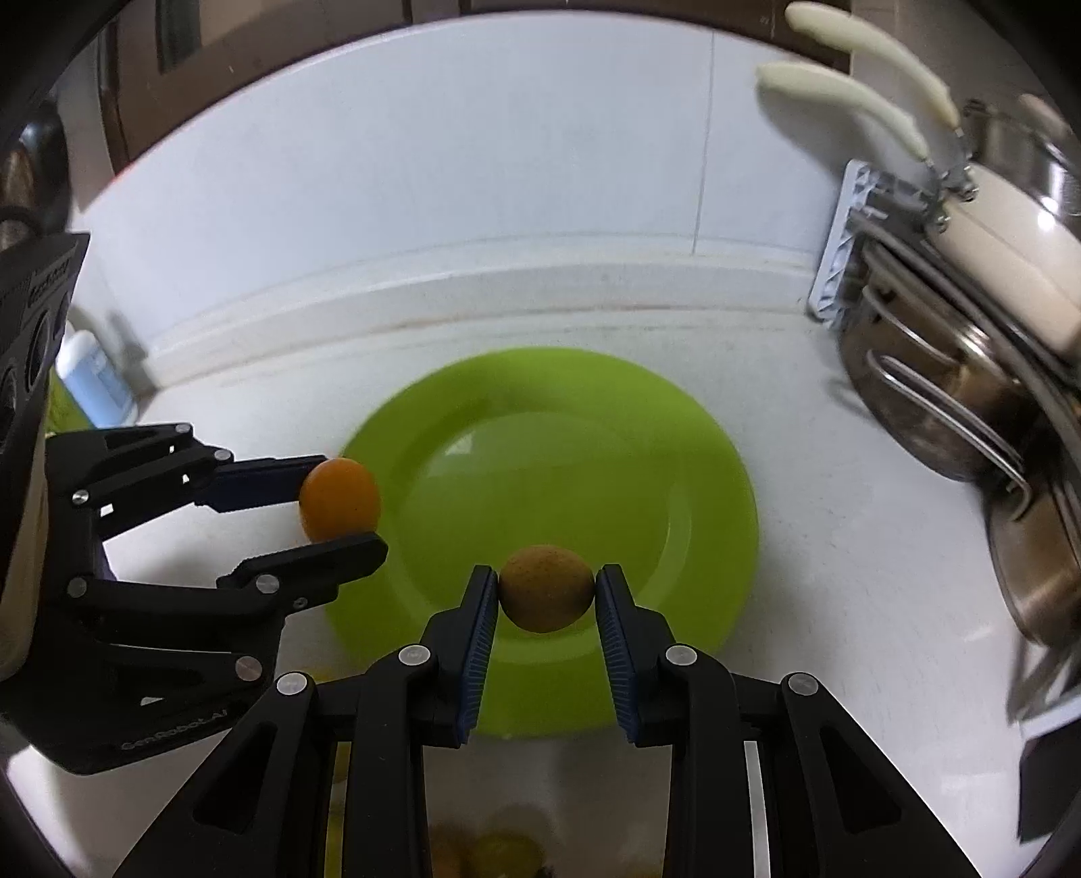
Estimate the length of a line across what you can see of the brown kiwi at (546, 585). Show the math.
Physical size ≈ 2.6 cm
Edge pixels: (546, 545), (546, 633)
Apparent size = 633 − 545 = 88 px
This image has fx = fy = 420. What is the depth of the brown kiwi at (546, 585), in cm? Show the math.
Depth = focal length × physical size / apparent size = 420 × 2.6 / 88 = 12.4 cm
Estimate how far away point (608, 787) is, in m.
0.130
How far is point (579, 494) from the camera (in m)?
0.215
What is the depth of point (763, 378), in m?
0.276
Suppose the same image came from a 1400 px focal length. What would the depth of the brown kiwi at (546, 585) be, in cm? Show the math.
Depth = focal length × physical size / apparent size = 1400 × 2.6 / 88 = 41.4 cm
